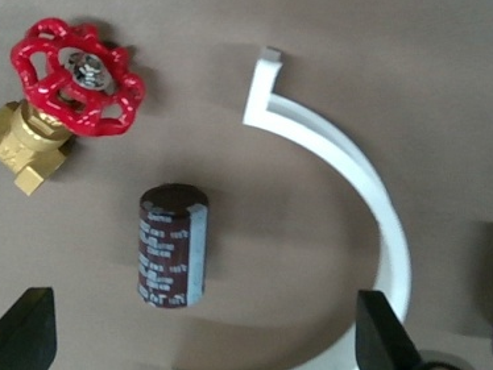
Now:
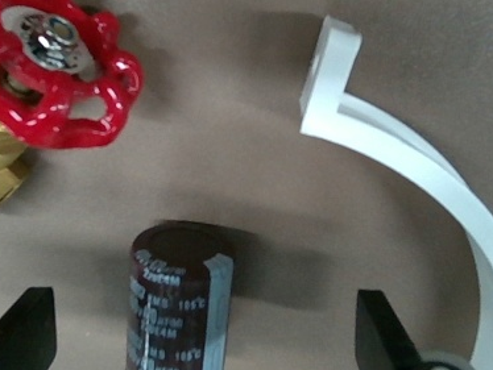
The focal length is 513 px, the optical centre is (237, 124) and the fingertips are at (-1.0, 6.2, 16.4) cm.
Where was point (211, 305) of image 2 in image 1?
[192, 236]
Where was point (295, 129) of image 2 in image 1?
[241, 121]
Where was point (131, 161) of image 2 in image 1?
[138, 143]
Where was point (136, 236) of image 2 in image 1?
[143, 193]
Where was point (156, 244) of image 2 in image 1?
[156, 197]
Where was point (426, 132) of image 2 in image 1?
[334, 120]
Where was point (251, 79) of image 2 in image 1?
[216, 87]
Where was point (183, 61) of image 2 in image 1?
[171, 76]
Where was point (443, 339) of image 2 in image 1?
[356, 263]
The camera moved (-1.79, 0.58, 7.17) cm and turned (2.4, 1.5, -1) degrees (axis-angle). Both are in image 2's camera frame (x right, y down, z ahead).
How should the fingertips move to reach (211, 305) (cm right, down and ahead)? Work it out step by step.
Same point in image 1: (192, 236)
Lens distortion: small
Corrected for the turn = (192, 236) rotated by (-2.4, -1.5, 1) degrees = (176, 258)
Disparity in y = 258 - 305 = -47 px
Pixels from centre = 258 - 124 = 134 px
Depth = (focal length * move down - pixels from centre * move ahead) / disparity = (513 * 0.58 - 134 * 7.17) / (-47) = (297.54 - 960.78) / (-47) = -663.24 / (-47) = 14.1 cm
Right of the camera = (x - centre x) * depth / focal length = (211 - 237) * 14.1 / 513 = -0.7 cm
Down from the camera = (y - centre y) * depth / focal length = (305 - 124) * 14.1 / 513 = 5.0 cm
Offset = (right, down, depth) - fingertips = (-0.7, 5.0, 14.1) - (-1.0, 6.2, 16.4) = (0.3, -1.2, -2.3) cm
Between the fingers? maybe
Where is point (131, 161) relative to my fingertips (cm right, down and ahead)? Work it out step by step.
Same point in image 1: (138, 143)
Lens distortion: small
Corrected for the turn = (138, 143) rotated by (-2.4, -1.5, 1) degrees = (123, 163)
Disparity in x = 123 - 131 = -8 px, too small to triangulate
Estimated depth: about 15.4 cm
Right of the camera = (x - centre x) * depth / focal length = (131 - 237) * 15.4 / 513 = -3.2 cm
Down from the camera = (y - centre y) * depth / focal length = (161 - 124) * 15.4 / 513 = 1.1 cm
Offset = (right, down, depth) - fingertips = (-3.2, 1.1, 15.4) - (-1.0, 6.2, 16.4) = (-2.2, -5.1, -1.0) cm
Between the fingers? no
